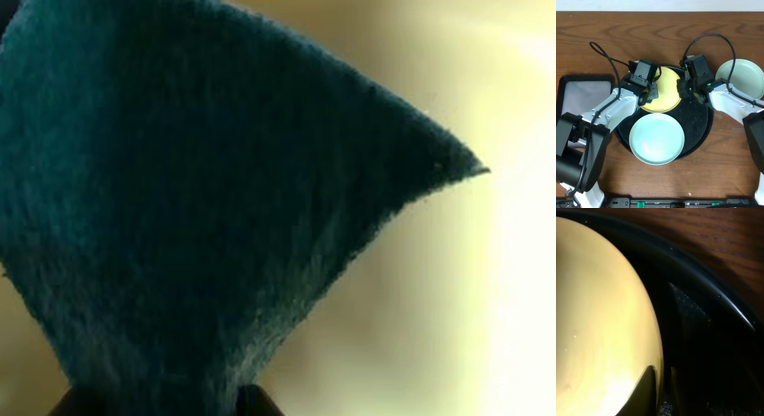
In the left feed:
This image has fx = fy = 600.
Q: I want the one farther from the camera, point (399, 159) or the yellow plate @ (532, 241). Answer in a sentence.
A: Ranking point (399, 159) and the yellow plate @ (532, 241) by depth, the farther comes out as the yellow plate @ (532, 241).
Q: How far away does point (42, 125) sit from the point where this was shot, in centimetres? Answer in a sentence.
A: From where the picture was taken, point (42, 125) is about 7.3 centimetres away.
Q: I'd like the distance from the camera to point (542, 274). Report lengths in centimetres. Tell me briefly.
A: Looking through the camera, point (542, 274) is about 14.1 centimetres away.
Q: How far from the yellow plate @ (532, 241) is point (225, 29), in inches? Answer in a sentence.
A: Measured in 3D, the distance from point (225, 29) to the yellow plate @ (532, 241) is 3.7 inches.
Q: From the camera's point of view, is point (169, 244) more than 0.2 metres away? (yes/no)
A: No.
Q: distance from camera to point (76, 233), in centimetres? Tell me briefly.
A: The camera sees point (76, 233) at a depth of 7.4 centimetres.
